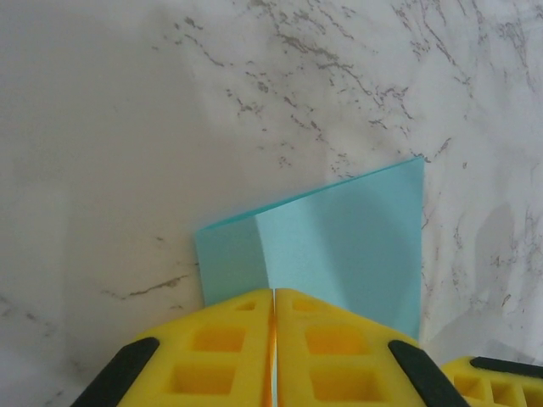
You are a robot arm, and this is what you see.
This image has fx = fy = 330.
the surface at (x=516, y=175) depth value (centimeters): 19.7
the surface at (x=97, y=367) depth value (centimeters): 6.8
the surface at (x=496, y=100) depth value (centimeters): 16.4
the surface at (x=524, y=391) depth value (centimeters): 12.9
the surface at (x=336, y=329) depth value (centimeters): 6.9
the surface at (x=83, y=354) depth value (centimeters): 6.6
